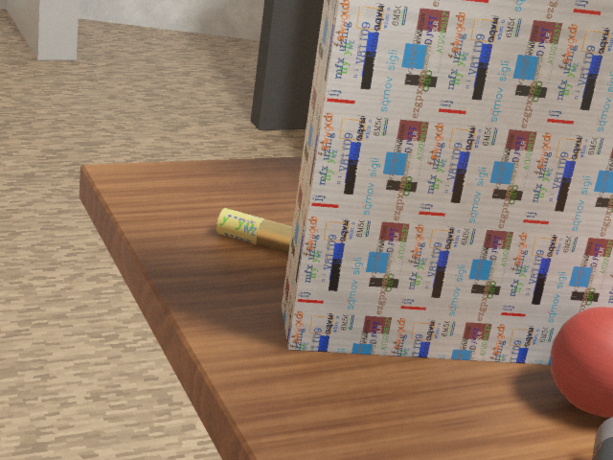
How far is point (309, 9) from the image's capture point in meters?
3.260

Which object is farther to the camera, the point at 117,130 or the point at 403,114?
the point at 117,130

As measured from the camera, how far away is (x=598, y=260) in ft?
2.068

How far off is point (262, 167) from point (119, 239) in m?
0.171

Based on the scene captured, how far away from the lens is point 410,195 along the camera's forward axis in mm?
600

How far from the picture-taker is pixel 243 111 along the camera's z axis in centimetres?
351.4

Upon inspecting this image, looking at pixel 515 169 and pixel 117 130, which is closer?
pixel 515 169

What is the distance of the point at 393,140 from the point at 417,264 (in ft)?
0.253

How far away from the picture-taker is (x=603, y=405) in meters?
0.593

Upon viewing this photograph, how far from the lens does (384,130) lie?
1.910 feet

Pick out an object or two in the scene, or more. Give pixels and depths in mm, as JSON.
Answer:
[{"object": "battery", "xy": [254, 230], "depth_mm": 744}]

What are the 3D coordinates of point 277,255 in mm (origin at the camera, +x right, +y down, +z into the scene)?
(-20, 17, 744)

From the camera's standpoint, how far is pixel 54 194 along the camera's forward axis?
277.6 cm

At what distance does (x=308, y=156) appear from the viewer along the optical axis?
2.007 ft

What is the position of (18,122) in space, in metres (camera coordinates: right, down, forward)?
(-0.828, -0.310, 3.181)

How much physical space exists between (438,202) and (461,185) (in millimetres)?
16

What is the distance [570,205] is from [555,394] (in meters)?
0.109
